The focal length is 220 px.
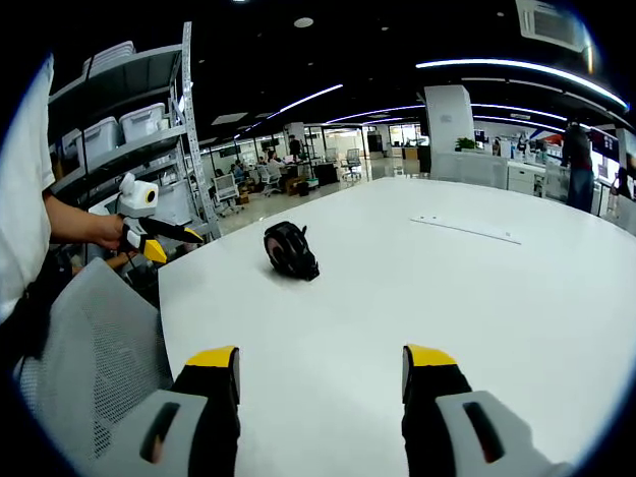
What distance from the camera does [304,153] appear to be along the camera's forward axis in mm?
5115

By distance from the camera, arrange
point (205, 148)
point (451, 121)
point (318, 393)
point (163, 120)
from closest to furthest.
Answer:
point (318, 393) < point (163, 120) < point (451, 121) < point (205, 148)

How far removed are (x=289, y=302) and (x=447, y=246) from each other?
303mm

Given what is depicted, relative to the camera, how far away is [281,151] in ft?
17.457

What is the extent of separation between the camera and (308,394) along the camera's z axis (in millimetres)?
161

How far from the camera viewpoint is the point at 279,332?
0.802ft

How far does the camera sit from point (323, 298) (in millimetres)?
293

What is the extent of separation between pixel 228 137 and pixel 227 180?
6.733ft

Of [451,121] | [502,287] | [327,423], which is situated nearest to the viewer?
[327,423]

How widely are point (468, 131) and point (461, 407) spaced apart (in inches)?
210.88

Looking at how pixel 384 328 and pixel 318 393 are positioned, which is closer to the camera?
pixel 318 393

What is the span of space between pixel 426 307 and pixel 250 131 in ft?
19.562

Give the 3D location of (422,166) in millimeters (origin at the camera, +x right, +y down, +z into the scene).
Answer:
(2604, -1833, 4739)

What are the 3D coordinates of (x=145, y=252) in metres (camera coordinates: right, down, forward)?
(-0.267, 0.019, 0.253)

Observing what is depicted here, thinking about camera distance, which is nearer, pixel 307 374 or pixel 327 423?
pixel 327 423

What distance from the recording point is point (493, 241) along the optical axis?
337 millimetres

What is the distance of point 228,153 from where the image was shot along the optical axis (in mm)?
5038

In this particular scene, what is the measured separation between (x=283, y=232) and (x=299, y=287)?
0.295ft

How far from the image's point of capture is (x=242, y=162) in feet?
16.823

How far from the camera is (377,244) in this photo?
1.361ft

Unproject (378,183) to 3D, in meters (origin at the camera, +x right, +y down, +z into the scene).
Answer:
(0.290, -0.269, 1.000)

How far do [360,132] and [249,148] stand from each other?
9.692 ft

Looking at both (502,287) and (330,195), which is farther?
(330,195)
